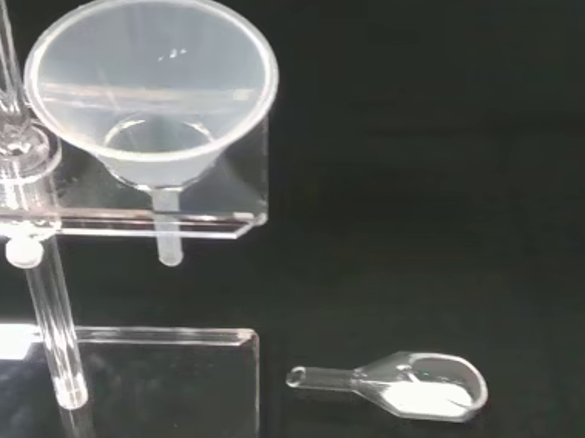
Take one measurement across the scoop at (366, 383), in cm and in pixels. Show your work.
True size ≈ 10.8 cm
Edge pixels: (286, 379), (486, 389)
Size in the image = √((486 − 286)² + (389 − 379)²) = 200 px
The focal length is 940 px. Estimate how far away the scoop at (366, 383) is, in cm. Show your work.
Distance = focal length × true size ÷ size in the image = 940 × 10.8 ÷ 200 = 50.8 cm
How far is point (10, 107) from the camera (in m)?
0.37
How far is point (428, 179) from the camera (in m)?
0.63
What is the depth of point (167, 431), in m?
0.50
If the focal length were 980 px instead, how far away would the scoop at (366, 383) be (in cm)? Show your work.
Distance = focal length × true size ÷ size in the image = 980 × 10.8 ÷ 200 = 52.9 cm
